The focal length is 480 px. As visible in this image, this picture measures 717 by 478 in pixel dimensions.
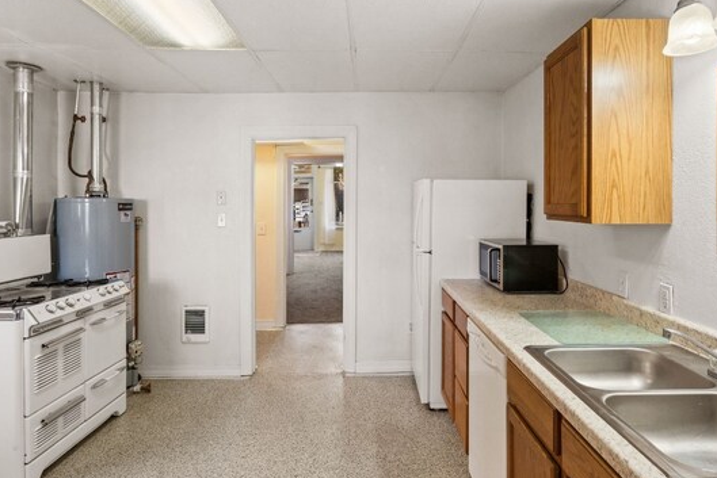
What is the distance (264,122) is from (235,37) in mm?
1112

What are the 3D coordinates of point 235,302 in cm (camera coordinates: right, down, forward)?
(-103, 54, 406)

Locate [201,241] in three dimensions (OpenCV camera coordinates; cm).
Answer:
(-131, 3, 406)

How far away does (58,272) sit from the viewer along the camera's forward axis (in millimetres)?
3458

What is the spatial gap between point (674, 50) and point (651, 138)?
38cm

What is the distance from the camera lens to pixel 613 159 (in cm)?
182

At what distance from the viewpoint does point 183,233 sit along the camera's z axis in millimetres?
4056

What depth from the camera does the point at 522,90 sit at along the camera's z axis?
3.54 metres

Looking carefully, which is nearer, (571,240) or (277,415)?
(571,240)

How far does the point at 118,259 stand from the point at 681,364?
11.4 ft

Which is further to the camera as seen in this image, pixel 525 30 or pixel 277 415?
pixel 277 415

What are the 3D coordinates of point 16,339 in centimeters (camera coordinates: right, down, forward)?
(-164, 48, 236)

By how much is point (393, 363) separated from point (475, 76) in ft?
7.77

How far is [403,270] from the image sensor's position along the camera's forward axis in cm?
403

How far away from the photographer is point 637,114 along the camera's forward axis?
184cm

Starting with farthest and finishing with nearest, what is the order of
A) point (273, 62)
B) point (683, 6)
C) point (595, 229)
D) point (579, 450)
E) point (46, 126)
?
point (46, 126) > point (273, 62) > point (595, 229) > point (683, 6) > point (579, 450)

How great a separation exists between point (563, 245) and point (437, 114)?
1658 millimetres

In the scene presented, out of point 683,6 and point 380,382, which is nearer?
point 683,6

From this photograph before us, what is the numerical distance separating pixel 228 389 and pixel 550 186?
9.35ft

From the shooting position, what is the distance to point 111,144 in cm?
403

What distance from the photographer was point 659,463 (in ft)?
2.92

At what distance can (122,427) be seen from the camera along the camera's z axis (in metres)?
3.11

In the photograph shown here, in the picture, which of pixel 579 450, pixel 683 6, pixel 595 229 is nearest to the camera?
pixel 579 450
